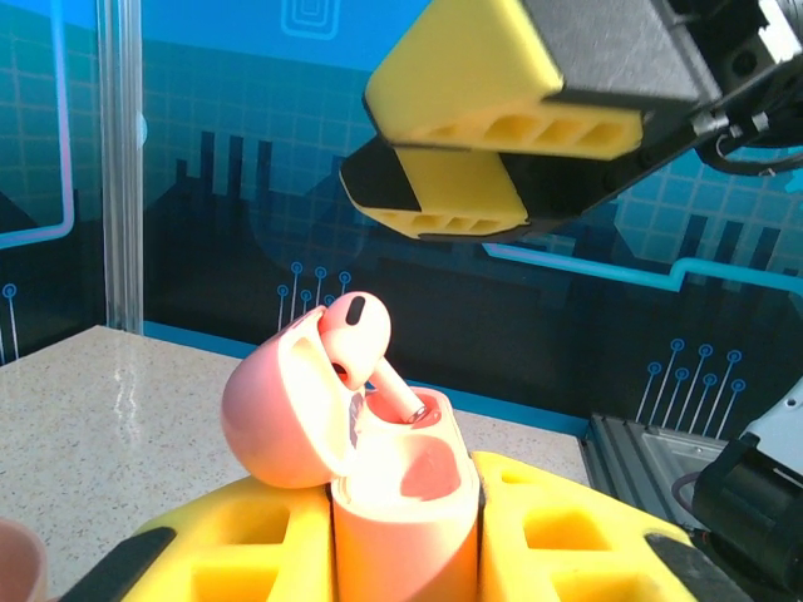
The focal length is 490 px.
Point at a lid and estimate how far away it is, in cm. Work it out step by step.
Pixel: (291, 413)
Edges: (262, 346), (327, 482)
Span in the image = √((327 − 262)² + (482 − 346)²) = 151 px
Actual span ≈ 2.0 cm
Depth = focal length × actual span ÷ span in the image = 490 × 2.0 ÷ 151 = 6.5 cm
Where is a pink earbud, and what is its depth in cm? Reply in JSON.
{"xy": [355, 325], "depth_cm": 9.8}
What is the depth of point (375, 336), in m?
0.100
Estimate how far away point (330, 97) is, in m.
0.641
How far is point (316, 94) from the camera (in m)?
0.643
